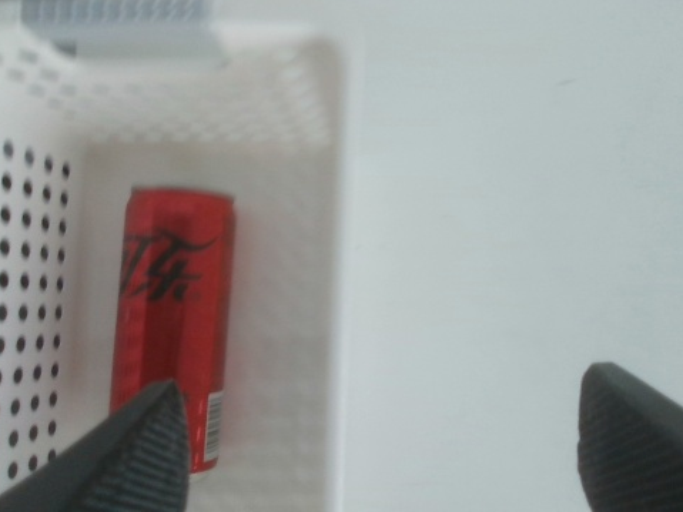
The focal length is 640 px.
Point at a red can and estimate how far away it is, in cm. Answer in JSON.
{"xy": [180, 221], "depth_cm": 30.1}
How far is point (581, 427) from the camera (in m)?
0.120
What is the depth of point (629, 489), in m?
0.101
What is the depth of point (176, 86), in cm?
28.1
